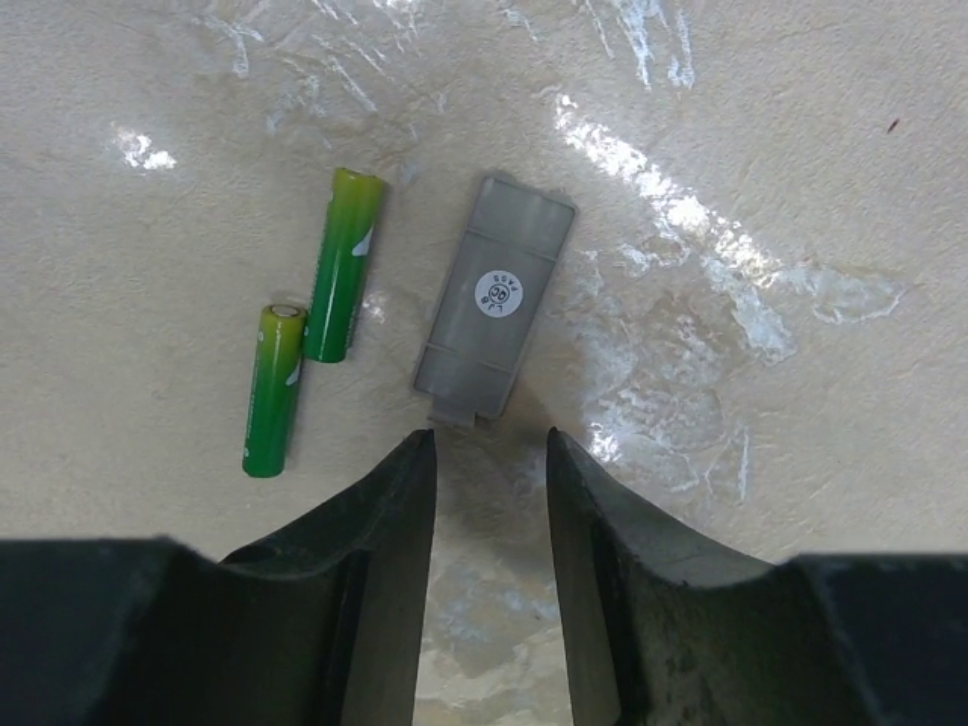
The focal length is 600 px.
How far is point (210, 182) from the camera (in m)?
0.130
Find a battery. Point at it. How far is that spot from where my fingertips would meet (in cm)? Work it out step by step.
Where the fingertips would meet: at (490, 444), depth ~ 14.9 cm
Battery: at (357, 192), depth ~ 12.3 cm
Ahead = object depth - fingertip depth = 12.3 - 14.9 = -2.6 cm
Right of the fingertips ~ -2.7 cm
Down from the fingertips ~ -5.5 cm
Distance = sqrt(ahead**2 + right**2 + down**2) = sqrt((-2.6)**2 + (-2.7)**2 + (-5.5)**2) = 6.7 cm
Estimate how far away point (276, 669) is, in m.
0.051
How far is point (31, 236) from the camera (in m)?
0.133
